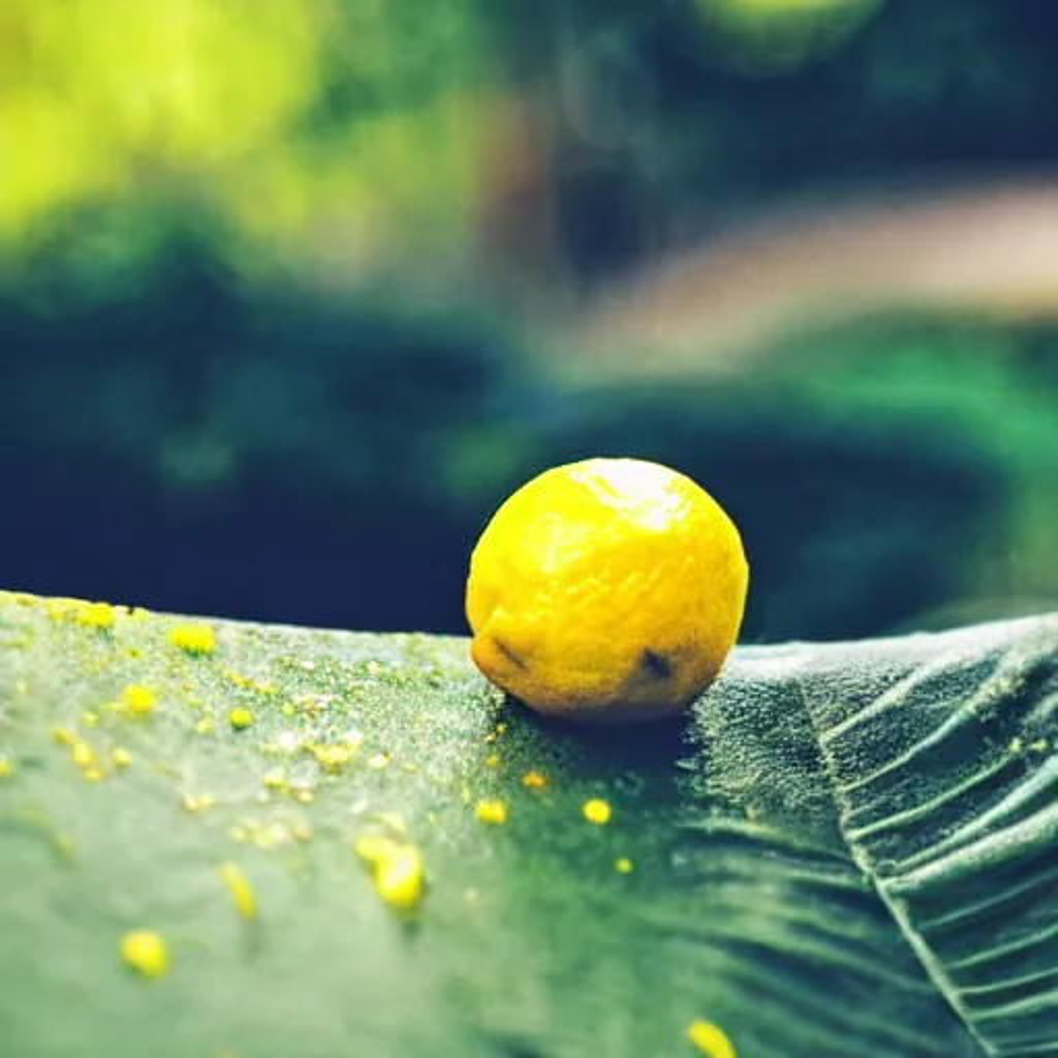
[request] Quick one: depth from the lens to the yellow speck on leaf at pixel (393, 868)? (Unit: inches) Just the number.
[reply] 15.6
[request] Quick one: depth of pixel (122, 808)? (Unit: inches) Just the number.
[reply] 15.4
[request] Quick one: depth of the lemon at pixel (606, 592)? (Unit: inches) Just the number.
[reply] 16.8
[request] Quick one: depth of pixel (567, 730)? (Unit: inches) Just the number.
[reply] 17.8
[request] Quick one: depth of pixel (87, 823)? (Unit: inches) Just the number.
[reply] 15.2
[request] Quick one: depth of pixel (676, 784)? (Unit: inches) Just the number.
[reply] 17.4
